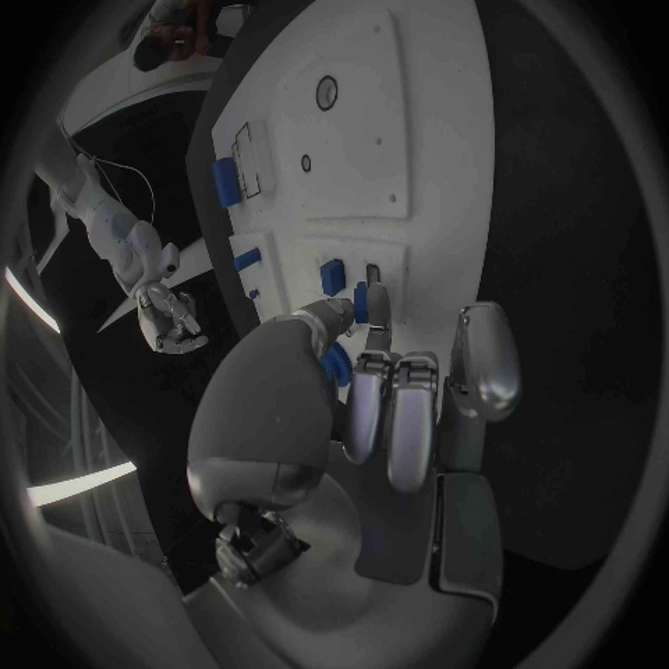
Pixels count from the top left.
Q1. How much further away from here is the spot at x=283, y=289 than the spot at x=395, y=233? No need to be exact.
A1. around 5 in

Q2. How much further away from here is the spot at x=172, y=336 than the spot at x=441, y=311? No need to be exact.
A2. around 6 in

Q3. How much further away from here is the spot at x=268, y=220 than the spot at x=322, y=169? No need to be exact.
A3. around 4 in

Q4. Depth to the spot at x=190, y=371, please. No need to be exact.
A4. around 42 in

